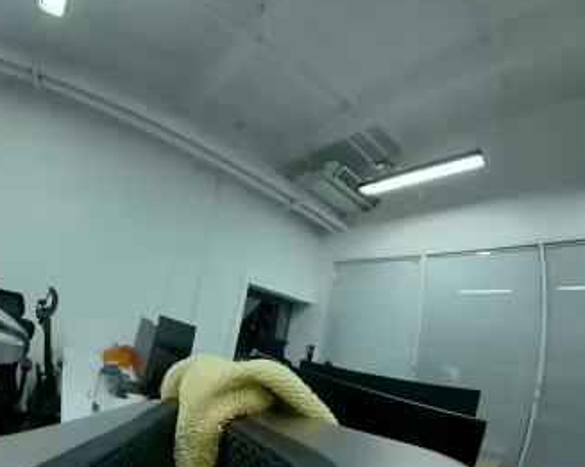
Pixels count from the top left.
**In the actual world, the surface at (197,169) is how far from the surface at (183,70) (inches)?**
around 40.5 inches

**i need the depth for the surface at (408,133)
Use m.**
around 3.203 metres

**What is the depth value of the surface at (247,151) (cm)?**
around 332.4 centimetres

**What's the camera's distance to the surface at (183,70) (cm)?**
around 232.7 centimetres

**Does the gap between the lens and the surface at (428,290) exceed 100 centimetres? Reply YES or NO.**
YES

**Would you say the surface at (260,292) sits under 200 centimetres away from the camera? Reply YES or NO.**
NO

